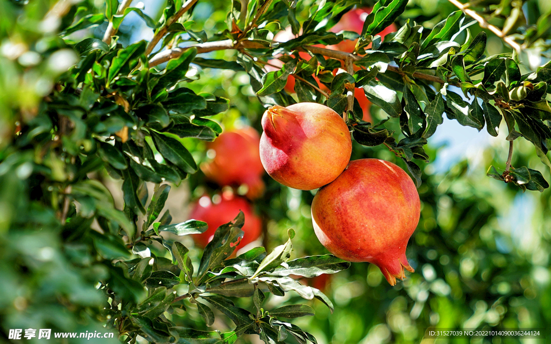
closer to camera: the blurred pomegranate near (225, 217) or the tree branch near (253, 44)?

When the blurred pomegranate near (225, 217) and the tree branch near (253, 44) are compared by distance to the camera, the closer is the tree branch.

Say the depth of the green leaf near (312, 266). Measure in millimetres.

The distance between the lens and the green leaf near (312, 266) is 439 mm.

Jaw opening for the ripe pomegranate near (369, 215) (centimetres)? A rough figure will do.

A gripper closing on the ripe pomegranate near (369, 215) needs an opening of about 8 cm.

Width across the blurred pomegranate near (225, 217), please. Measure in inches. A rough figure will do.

The real-world width of the blurred pomegranate near (225, 217) is close to 3 in.

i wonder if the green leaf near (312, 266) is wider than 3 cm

no

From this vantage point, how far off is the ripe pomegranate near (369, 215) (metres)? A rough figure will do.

Seen from the camera, the ripe pomegranate near (369, 215) lies at a depth of 0.42 m.

